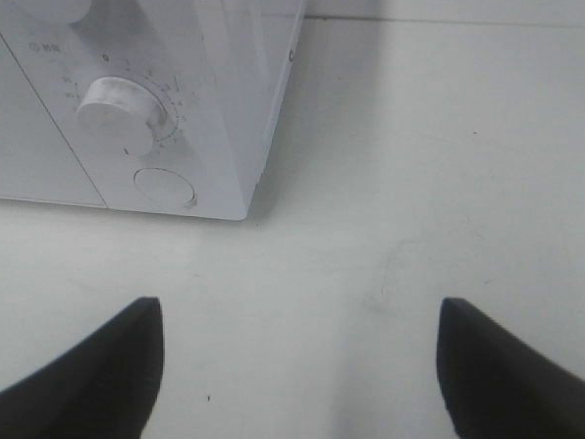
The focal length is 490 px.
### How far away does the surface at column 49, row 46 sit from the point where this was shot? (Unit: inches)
9

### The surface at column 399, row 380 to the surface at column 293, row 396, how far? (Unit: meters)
0.06

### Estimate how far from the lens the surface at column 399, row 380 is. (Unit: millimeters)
264

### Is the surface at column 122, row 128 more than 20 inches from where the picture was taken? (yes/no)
no

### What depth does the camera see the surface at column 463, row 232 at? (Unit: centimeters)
32

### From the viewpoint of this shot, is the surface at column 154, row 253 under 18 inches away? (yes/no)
yes

